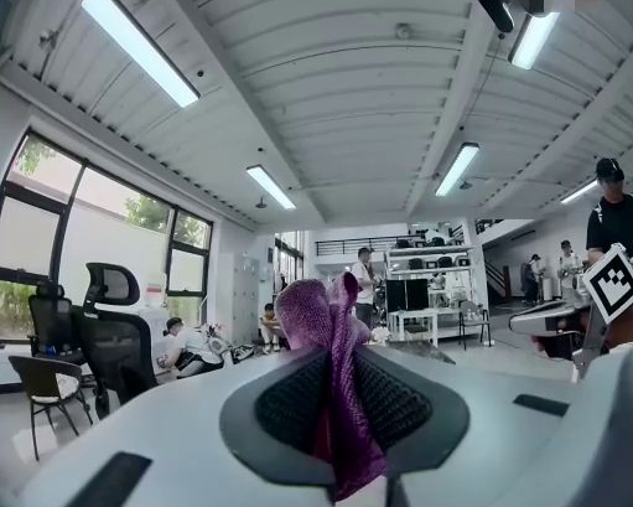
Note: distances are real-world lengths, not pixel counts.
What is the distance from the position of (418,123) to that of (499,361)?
131.04 inches

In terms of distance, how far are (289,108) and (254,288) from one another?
11.336 ft

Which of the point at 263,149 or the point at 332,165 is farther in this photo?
the point at 332,165

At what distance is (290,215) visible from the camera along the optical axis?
4434 mm

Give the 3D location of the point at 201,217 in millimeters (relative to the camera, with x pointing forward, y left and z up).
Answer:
(3578, 2383, 731)

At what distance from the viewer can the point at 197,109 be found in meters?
1.53

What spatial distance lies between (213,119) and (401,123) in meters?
2.09

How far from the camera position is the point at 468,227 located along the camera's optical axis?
3459mm

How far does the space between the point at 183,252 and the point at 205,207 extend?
3.030 ft

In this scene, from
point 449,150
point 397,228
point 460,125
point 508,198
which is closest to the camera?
point 460,125

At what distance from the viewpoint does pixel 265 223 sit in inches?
189.90

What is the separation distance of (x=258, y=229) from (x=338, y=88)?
3.93m

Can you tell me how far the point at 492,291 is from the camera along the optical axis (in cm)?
402.3

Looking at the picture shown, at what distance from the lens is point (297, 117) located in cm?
175.5

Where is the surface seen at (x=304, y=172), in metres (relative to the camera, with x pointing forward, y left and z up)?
(2.791, 0.208, 1.252)

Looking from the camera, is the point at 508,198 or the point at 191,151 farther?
the point at 508,198

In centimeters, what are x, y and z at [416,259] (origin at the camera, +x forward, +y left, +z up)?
(342.2, -200.0, -12.7)

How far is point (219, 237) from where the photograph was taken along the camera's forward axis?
3735mm

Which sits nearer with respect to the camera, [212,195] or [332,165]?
[332,165]

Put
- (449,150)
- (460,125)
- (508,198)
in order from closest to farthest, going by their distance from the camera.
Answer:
(460,125), (449,150), (508,198)

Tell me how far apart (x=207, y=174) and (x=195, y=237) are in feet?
4.47

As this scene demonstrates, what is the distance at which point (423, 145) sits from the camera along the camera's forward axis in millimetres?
2006

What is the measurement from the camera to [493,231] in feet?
12.86
